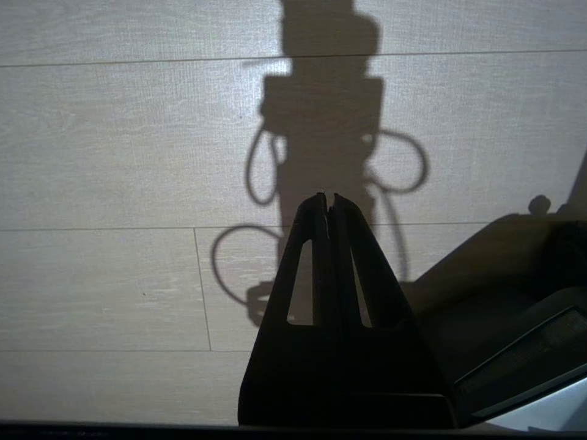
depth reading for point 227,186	48.1cm.
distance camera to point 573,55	42.0cm.
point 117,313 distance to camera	55.7cm.
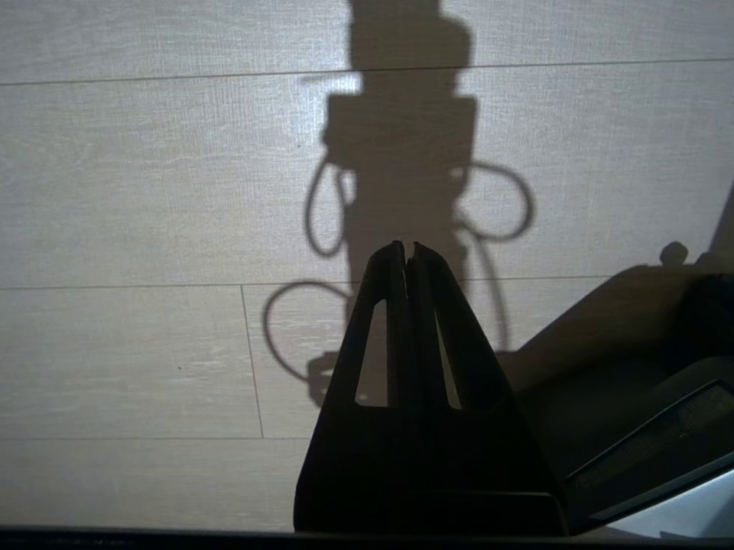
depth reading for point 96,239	48.7cm.
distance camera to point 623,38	41.4cm.
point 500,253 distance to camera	48.7cm.
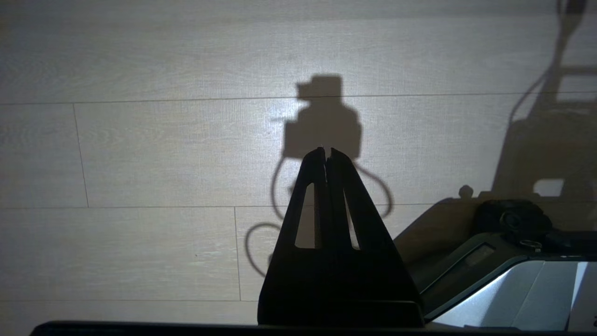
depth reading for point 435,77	51.8cm.
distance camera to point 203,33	51.5cm.
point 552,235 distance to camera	36.0cm.
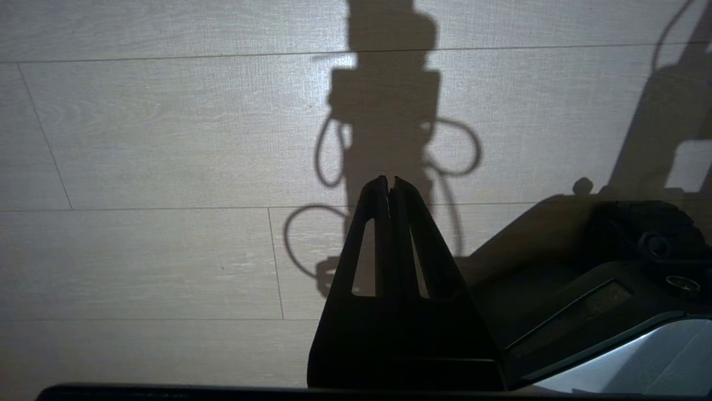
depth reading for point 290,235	51.9cm.
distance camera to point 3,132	47.3cm.
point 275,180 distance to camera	48.6cm.
